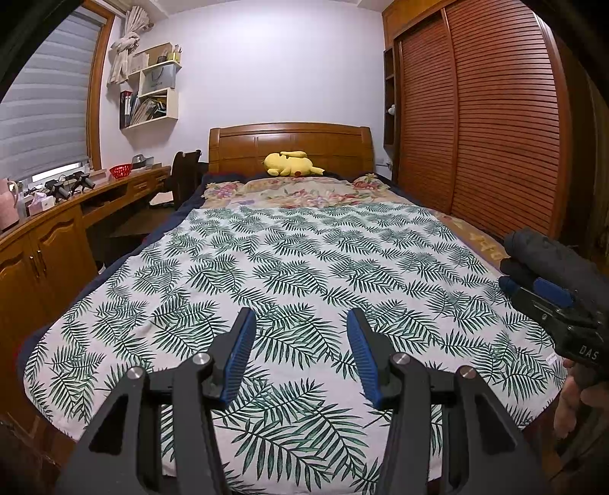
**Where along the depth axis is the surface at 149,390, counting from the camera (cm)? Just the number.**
6.2

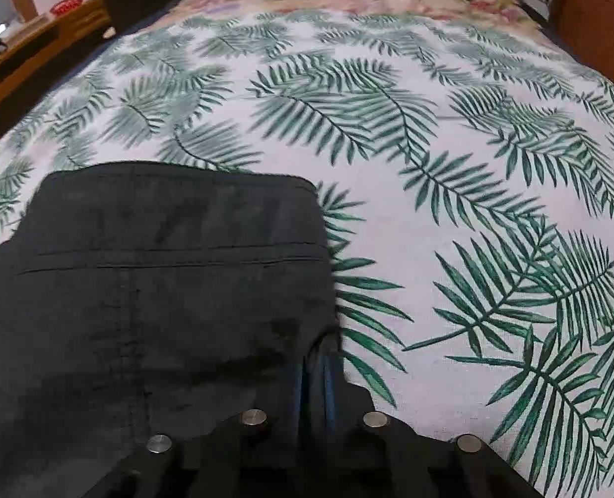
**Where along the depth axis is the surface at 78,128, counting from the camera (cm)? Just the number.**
29.9

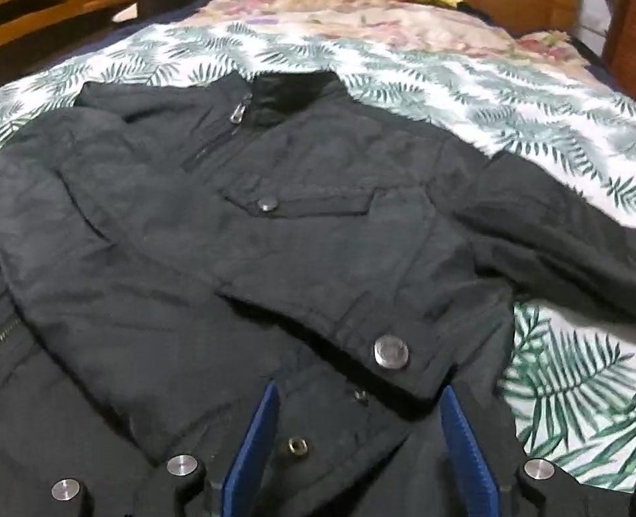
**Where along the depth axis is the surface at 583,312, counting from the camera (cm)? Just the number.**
22.4

